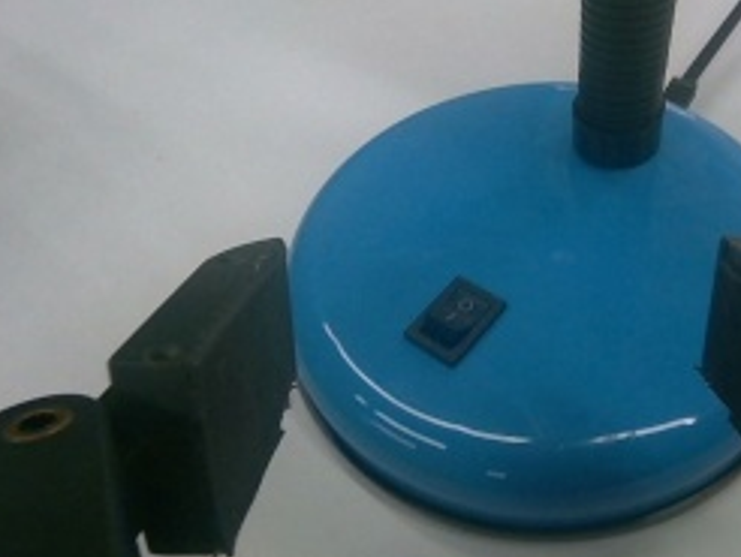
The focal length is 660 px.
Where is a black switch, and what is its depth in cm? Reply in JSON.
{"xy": [465, 308], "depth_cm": 15.7}
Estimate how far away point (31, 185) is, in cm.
24.5
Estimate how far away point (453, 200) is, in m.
0.179
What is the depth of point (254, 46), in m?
0.283
